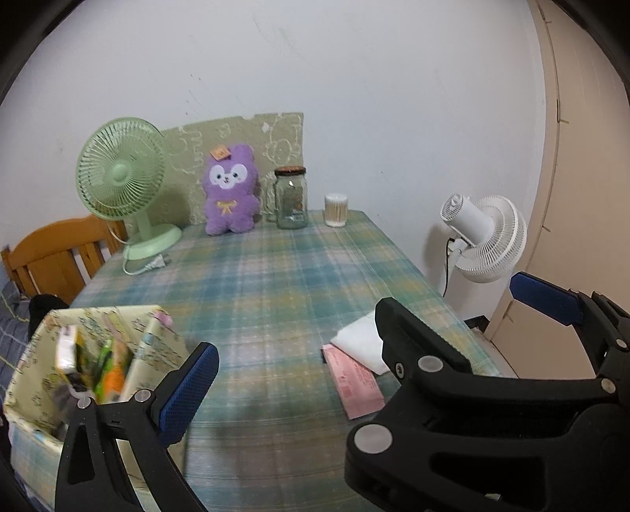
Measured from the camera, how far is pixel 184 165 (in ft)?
1.711

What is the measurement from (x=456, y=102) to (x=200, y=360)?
88.4cm

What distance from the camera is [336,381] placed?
226mm

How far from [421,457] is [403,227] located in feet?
2.565

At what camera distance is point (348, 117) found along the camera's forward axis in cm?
53.8

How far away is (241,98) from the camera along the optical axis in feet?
1.512

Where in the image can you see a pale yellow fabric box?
(47, 377)

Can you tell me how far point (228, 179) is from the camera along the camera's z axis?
49.6 cm

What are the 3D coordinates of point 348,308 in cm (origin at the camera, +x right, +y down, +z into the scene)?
(4.2, 4.5, 32.8)

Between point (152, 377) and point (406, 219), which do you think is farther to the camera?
point (406, 219)

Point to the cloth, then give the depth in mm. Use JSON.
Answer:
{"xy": [358, 339], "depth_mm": 242}

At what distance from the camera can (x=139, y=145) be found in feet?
1.056

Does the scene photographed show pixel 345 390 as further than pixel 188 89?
No

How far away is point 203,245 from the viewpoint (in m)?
0.498

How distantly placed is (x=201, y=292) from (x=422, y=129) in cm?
71.4

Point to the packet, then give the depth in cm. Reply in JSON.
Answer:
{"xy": [352, 384], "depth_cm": 22.0}

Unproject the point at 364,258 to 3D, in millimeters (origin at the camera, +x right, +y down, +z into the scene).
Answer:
(87, -32, 445)

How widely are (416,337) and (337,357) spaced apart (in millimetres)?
184

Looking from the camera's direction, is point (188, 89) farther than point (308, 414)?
Yes

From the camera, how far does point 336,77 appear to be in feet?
1.534
